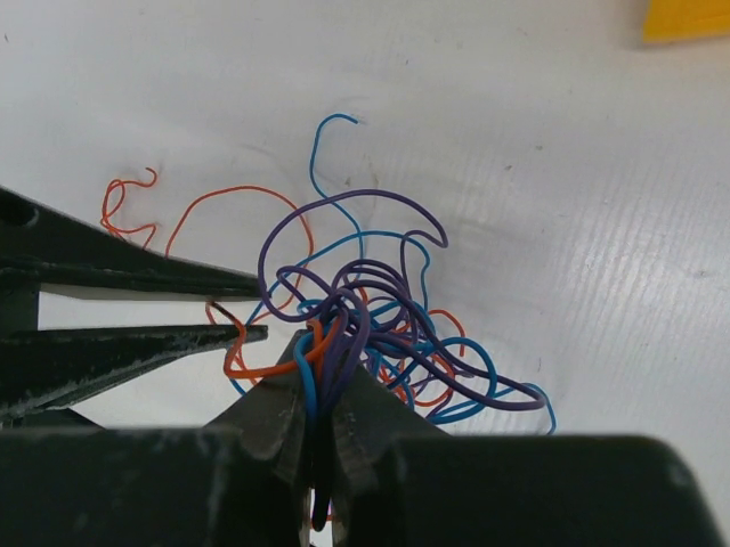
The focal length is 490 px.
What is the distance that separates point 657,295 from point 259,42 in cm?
25.5

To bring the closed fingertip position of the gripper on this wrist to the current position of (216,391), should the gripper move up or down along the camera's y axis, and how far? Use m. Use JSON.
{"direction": "down", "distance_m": 0.064}

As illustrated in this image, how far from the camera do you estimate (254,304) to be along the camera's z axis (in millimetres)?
311

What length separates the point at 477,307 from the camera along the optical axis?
0.271 meters

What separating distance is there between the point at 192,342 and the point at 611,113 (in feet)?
0.709

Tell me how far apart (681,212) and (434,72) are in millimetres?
136

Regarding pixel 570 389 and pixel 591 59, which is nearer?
pixel 591 59

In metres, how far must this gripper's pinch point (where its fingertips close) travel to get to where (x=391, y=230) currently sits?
0.141

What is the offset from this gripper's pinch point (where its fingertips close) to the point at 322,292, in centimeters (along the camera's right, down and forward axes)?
(-1.1, -0.6, 14.9)

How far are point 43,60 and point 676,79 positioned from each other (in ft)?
1.317

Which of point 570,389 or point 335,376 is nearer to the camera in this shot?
point 335,376

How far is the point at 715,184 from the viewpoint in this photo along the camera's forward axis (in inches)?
9.14

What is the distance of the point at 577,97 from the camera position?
244 millimetres

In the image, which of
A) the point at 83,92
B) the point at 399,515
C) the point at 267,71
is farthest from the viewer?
the point at 83,92

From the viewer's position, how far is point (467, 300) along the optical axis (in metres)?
0.272

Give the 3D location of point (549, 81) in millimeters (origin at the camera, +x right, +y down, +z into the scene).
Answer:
(88, -93, 247)

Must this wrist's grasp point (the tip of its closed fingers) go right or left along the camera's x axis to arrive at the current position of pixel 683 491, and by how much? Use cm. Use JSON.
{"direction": "right", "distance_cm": 3.6}

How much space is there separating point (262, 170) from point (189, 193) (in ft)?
0.189

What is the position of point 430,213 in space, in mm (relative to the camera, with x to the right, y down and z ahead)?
(34, -33, 272)

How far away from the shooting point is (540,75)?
0.813ft

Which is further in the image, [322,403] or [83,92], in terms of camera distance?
[83,92]

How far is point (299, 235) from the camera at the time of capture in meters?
0.298

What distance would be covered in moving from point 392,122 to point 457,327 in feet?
0.387

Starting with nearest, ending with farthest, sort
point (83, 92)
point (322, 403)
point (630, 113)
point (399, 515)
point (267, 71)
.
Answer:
point (399, 515)
point (322, 403)
point (630, 113)
point (267, 71)
point (83, 92)

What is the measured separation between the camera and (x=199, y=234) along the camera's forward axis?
32.0 cm

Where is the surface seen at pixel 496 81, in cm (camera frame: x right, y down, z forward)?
(6.5, -9.7, 25.4)

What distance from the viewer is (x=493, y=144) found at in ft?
0.846
